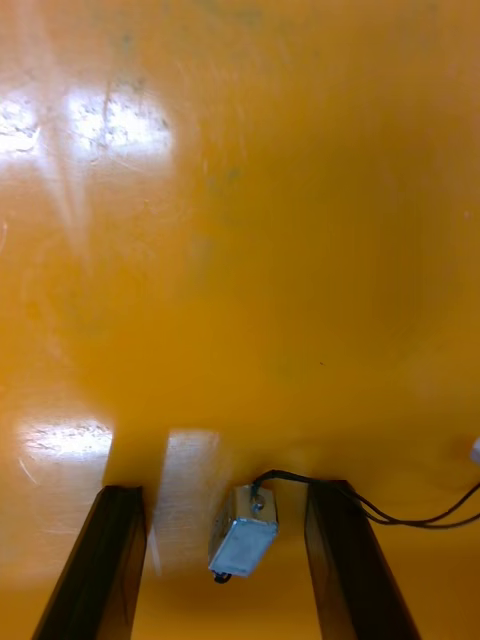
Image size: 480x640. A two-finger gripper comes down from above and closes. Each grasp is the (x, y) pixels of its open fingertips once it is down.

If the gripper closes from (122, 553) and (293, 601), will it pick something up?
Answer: No

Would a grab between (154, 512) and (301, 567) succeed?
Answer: Yes

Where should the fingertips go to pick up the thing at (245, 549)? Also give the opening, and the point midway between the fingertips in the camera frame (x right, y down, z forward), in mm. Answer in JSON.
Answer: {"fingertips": [[170, 520], [296, 555]], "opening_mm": 35, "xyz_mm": [1, 59, 100]}

